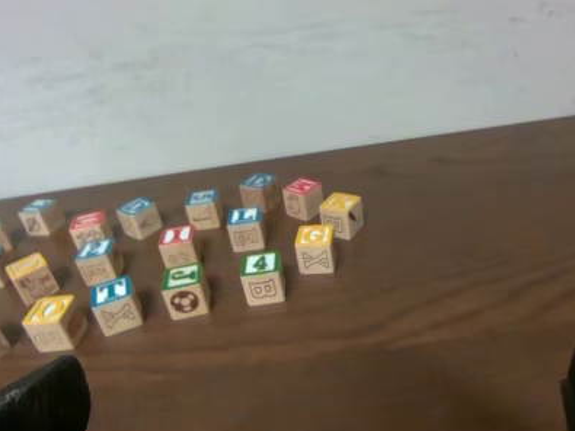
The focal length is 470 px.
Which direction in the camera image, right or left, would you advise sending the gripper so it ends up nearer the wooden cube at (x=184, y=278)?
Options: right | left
left
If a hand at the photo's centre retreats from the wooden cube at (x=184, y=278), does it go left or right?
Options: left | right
right
